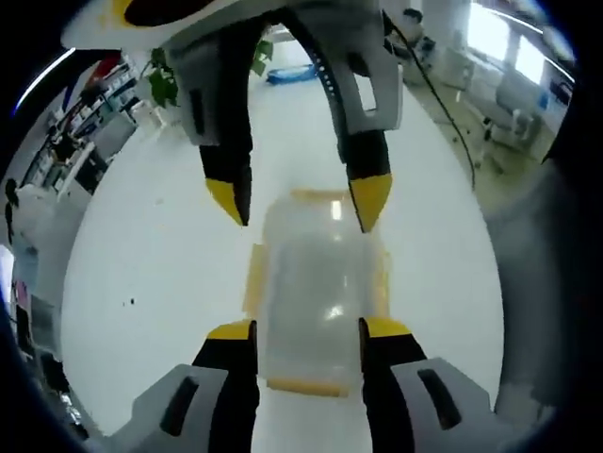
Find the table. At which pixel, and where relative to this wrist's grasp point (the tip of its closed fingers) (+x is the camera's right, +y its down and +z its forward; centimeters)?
(151, 255), offset (-27.3, -0.1, 14.7)

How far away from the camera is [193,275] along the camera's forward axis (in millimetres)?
247

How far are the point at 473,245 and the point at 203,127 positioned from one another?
33.3cm

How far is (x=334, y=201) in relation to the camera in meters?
0.28

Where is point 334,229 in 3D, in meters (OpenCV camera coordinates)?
(0.034, 0.004, 0.256)

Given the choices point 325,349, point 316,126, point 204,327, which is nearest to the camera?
point 325,349

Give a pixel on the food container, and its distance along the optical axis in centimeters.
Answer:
[319, 302], 21.5 centimeters

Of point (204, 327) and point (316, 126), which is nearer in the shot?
point (204, 327)

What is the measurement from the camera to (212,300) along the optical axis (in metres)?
0.23

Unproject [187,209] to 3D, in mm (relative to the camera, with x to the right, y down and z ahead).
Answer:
(-210, -32, 307)

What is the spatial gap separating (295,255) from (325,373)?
14.7cm

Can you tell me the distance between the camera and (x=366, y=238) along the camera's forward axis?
24.5 cm

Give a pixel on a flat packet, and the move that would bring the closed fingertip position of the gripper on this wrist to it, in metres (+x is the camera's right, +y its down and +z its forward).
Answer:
[288, 73], offset (-0.057, -0.545, 0.379)

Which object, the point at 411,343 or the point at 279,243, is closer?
the point at 411,343

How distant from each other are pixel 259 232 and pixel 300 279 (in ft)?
0.28

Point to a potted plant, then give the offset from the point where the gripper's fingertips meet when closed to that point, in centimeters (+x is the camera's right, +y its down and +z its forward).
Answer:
(164, 83), offset (-36.4, -41.8, 18.5)

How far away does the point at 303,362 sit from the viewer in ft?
0.60

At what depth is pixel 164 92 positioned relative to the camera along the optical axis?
0.33 metres

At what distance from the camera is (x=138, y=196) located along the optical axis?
35.6 centimetres

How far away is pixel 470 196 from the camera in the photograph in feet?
0.83

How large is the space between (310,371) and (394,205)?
0.782 ft
